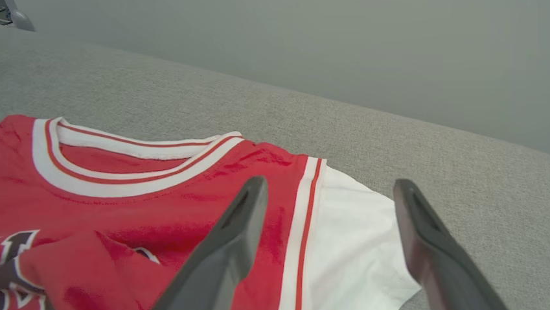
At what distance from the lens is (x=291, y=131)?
31.6 cm

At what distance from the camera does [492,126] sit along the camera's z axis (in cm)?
53.7

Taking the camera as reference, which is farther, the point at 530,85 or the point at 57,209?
the point at 530,85

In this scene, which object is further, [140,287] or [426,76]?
[426,76]

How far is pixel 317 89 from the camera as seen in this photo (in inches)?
23.97

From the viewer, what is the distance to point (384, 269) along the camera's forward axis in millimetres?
206

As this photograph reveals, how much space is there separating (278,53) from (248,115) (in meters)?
0.298

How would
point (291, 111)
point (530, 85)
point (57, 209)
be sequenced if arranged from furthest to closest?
1. point (530, 85)
2. point (291, 111)
3. point (57, 209)

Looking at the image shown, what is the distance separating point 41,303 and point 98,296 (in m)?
0.070

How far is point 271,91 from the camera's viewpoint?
379 millimetres

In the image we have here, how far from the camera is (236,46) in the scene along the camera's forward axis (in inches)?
23.98

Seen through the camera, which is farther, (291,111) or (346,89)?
(346,89)

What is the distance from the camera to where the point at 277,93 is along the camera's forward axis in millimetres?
375

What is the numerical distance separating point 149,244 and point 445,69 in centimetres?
50.8

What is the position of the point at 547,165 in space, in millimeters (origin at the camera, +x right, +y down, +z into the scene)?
(312, 12, 322)

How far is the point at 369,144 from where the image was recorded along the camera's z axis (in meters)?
0.311

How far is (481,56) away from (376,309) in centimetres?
46.2

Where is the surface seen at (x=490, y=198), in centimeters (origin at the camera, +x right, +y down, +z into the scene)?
(19.8, 4.1, 26.8)

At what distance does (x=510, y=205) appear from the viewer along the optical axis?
263 mm

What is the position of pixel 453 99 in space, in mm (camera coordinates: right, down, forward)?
(318, -99, 529)

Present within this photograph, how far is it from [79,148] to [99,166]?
2.8 cm

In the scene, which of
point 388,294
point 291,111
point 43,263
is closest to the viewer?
point 43,263

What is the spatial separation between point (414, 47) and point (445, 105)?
127 millimetres
